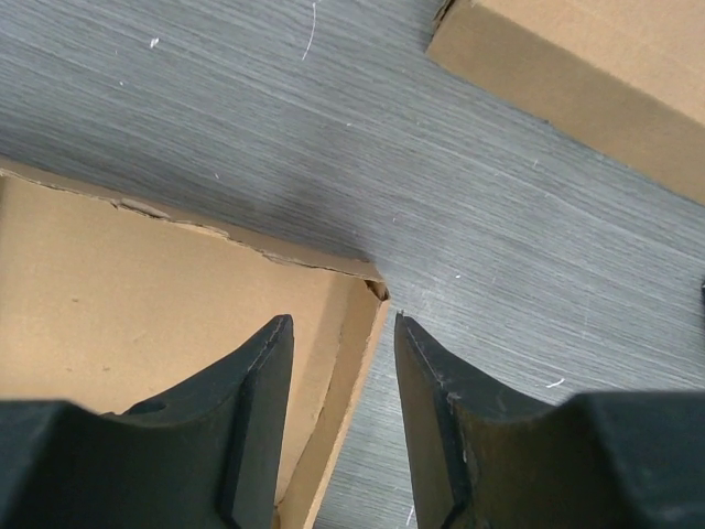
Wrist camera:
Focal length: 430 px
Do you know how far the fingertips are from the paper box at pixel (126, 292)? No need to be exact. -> 0.17 m
